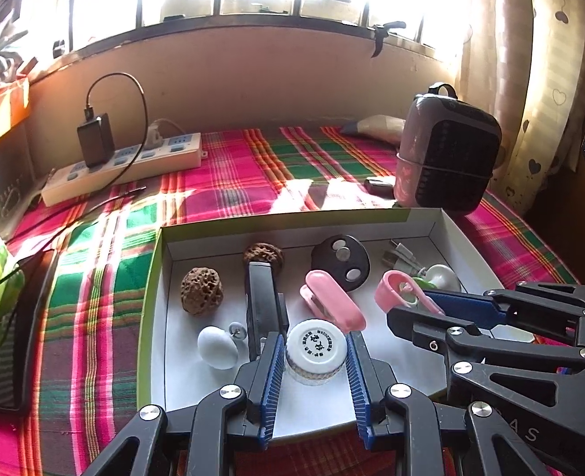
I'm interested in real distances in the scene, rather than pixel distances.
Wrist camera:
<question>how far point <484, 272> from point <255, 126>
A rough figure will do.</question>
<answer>44 centimeters</answer>
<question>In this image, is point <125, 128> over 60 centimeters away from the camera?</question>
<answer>no</answer>
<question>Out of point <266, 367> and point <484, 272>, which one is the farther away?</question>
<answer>point <484, 272></answer>
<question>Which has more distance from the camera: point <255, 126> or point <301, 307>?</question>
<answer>point <255, 126></answer>
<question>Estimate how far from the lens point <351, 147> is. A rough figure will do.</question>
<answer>42 centimeters</answer>
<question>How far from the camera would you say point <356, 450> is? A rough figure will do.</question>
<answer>11 centimeters</answer>
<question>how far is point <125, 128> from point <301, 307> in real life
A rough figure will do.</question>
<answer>45 centimeters</answer>
